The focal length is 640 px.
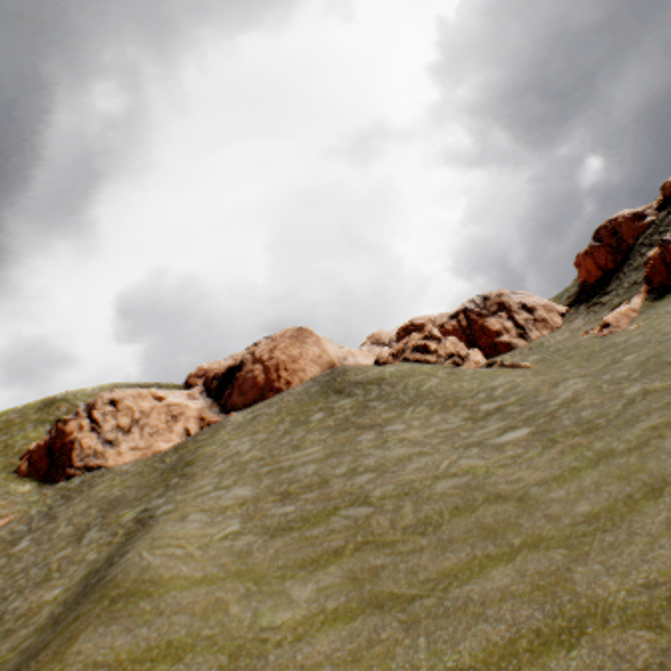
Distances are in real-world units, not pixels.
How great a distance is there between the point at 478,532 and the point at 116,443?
40.5 metres

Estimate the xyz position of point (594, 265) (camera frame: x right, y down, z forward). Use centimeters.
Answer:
(2022, -546, 4759)

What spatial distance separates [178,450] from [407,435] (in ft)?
62.9

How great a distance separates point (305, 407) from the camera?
35846 millimetres

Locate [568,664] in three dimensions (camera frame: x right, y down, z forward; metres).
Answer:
(3.03, 4.10, 8.70)

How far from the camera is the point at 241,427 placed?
128 feet

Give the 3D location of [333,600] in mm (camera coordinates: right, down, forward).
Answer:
(61, 4994, 13517)

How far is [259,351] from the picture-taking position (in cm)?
5229

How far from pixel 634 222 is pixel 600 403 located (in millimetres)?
30437

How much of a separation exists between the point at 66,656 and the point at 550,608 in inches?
373

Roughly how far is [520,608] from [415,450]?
12.5 m

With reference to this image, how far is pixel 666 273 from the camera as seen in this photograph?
3342 cm

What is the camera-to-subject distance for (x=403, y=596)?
41.4 ft

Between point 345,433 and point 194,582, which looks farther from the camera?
point 345,433

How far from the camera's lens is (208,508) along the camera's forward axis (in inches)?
911

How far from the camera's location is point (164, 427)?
48.7 meters

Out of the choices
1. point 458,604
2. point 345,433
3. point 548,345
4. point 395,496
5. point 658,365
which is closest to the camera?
point 458,604

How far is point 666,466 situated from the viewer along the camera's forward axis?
43.1 feet

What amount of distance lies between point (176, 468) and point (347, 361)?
139 ft

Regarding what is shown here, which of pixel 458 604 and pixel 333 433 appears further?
pixel 333 433

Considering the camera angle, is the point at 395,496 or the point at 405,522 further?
the point at 395,496

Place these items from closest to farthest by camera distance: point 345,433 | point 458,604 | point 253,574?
point 458,604 → point 253,574 → point 345,433

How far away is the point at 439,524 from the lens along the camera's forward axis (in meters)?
15.4
